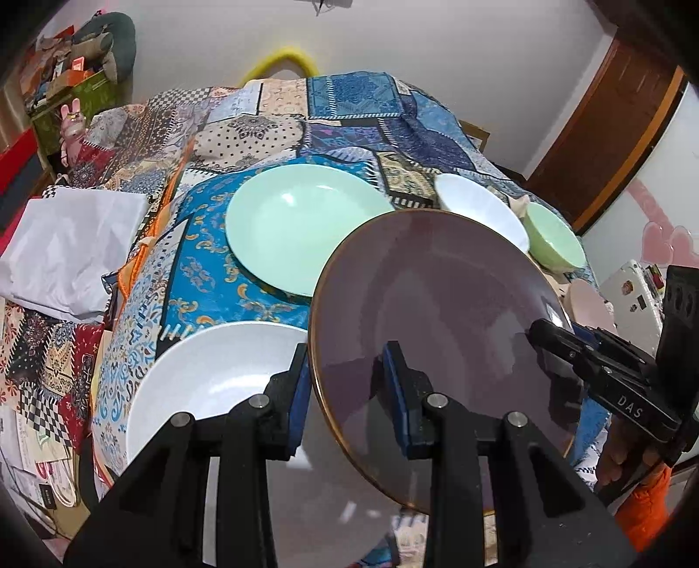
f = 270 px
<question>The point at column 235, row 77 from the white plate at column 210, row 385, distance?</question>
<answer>156.2 cm</answer>
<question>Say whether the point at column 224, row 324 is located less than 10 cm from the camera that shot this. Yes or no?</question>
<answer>no</answer>
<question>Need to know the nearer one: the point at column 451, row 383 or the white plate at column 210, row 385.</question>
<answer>the point at column 451, row 383</answer>
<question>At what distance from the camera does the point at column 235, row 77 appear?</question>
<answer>103.8 cm</answer>
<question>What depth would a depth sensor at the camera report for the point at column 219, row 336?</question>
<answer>17.4 cm</answer>
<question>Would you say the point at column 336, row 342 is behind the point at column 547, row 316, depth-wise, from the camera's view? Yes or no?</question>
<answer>no</answer>
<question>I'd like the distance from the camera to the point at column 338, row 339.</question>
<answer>11.5 cm</answer>
